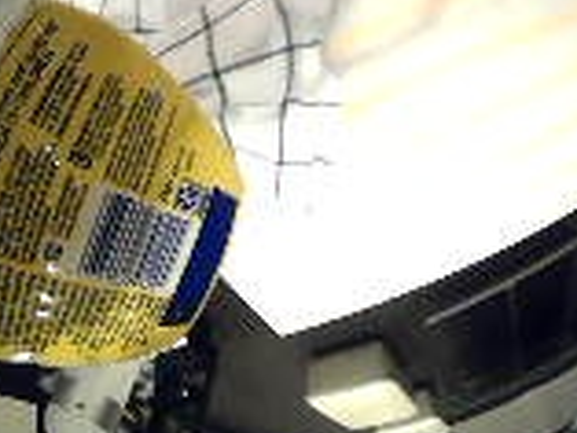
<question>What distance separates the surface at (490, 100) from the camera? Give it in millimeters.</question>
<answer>From the viewpoint of this photo, the surface at (490, 100) is 237 mm away.</answer>
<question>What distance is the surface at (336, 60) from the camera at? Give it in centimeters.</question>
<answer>The surface at (336, 60) has a depth from the camera of 23.7 cm.</answer>
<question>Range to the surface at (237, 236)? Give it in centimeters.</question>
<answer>In this image, the depth of the surface at (237, 236) is roughly 34.8 cm.</answer>
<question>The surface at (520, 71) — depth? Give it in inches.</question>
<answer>The surface at (520, 71) has a depth from the camera of 8.4 in.</answer>
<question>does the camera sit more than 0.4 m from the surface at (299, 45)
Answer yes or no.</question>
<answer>no</answer>
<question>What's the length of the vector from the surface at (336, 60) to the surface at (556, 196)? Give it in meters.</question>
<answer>The real-world distance between the surface at (336, 60) and the surface at (556, 196) is approximately 0.367 m.</answer>
